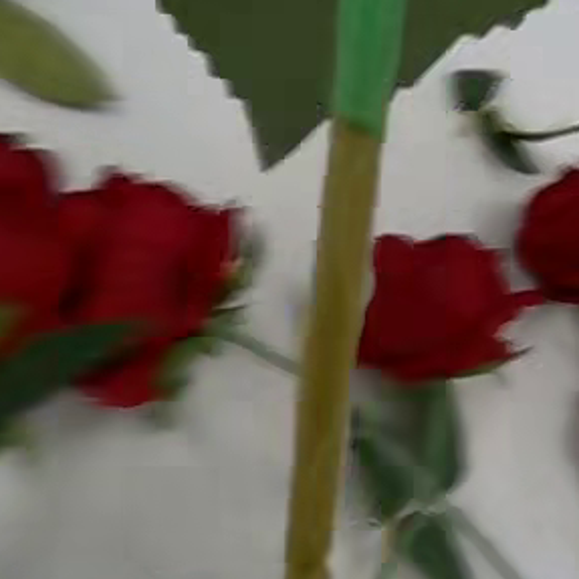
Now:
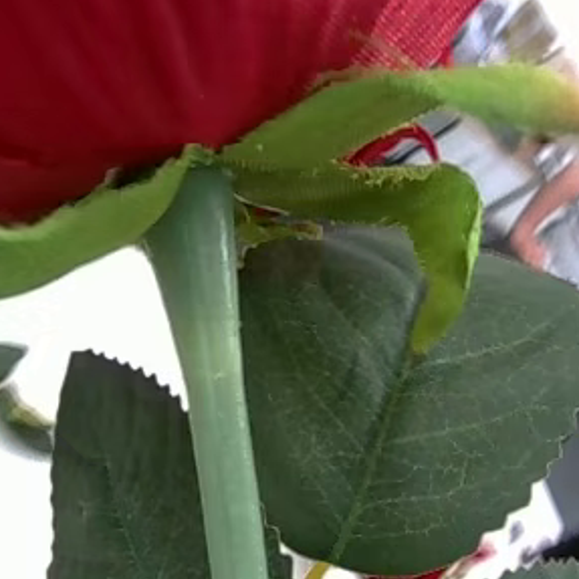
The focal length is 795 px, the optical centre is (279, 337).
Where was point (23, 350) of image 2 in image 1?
[497, 73]
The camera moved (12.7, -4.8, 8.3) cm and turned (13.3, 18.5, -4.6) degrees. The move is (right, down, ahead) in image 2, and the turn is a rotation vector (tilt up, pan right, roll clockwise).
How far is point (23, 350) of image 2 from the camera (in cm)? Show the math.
Match in image 1: (497, 73)
Lens distortion: small
With the camera's turn undone = (497, 73) rotated by (-13.3, -18.5, 4.6) degrees = (242, 280)
Shift in x = 242 - 23 = 219 px
Pixels from centre = 242 - 279 = -37 px
Depth = (focal length × move right - pixels from centre × move ahead) / shift = (795 × 12.7 - (-37) × 8.3) / 219 = (10096.5 - (-307.1)) / 219 = 10403.6 / 219 = 47.5 cm
